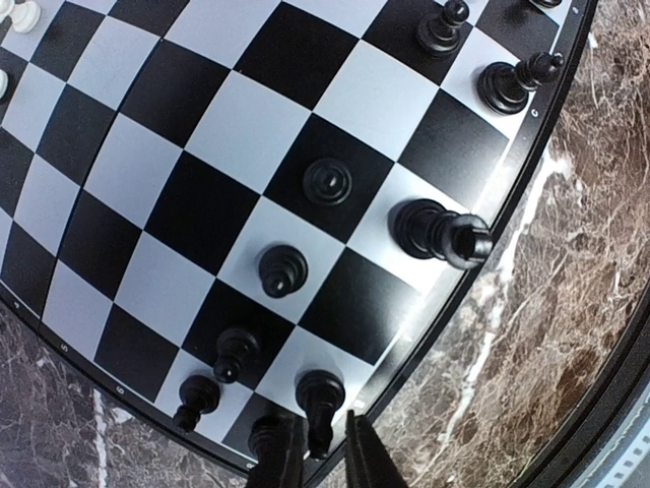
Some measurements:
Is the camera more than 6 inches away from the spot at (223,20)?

no

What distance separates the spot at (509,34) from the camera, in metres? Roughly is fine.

The range from the camera to the spot at (509,34) is 0.10 metres.

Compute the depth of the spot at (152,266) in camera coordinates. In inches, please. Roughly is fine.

The depth of the spot at (152,266) is 4 inches.

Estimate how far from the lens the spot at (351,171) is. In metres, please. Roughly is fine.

The distance between the lens and the spot at (351,171) is 0.11 metres.

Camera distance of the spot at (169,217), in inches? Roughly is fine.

In camera coordinates, the spot at (169,217) has a depth of 4 inches.

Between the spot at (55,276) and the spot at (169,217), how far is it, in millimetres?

The Euclidean distance from the spot at (169,217) to the spot at (55,276) measures 61 millimetres.

